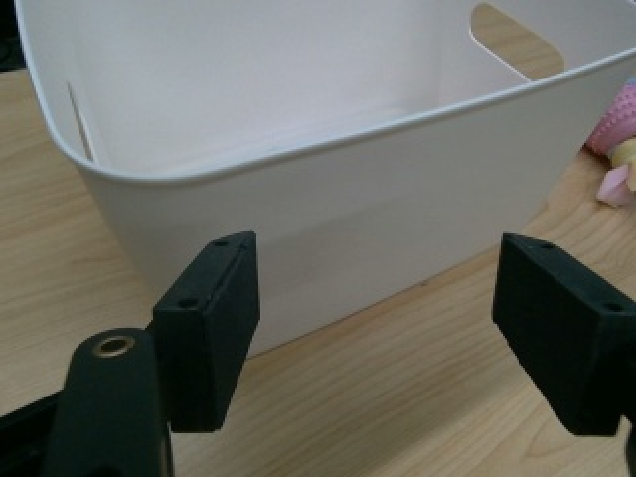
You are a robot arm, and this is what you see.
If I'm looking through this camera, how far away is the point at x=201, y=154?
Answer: approximately 31.4cm
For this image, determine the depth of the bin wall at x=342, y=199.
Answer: approximately 15.1cm
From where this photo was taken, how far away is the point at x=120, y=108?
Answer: approximately 25.8cm
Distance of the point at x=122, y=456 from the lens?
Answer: approximately 4.8cm
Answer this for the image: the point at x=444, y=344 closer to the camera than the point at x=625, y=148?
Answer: yep
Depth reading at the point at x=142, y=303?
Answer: approximately 25.6cm
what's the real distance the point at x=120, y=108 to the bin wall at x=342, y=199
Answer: approximately 17.7cm
